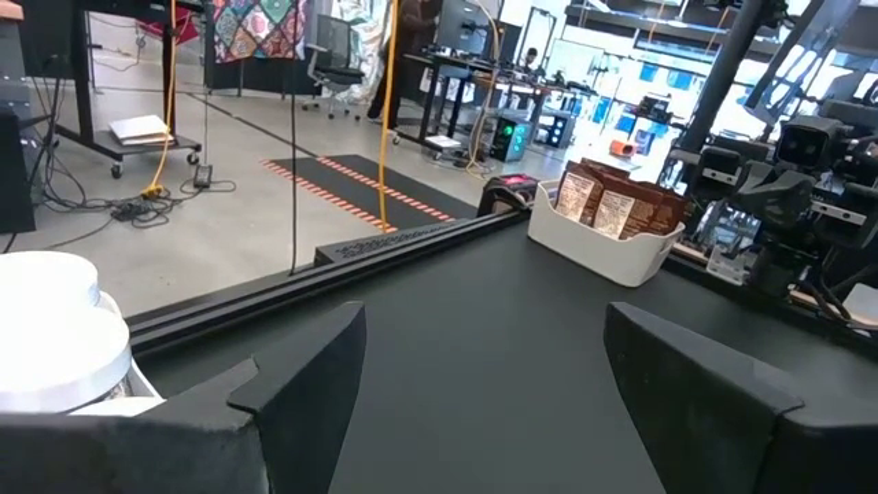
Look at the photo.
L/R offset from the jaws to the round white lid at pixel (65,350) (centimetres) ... left 13.5
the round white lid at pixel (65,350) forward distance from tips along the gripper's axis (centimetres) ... 2.9
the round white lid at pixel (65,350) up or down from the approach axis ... down
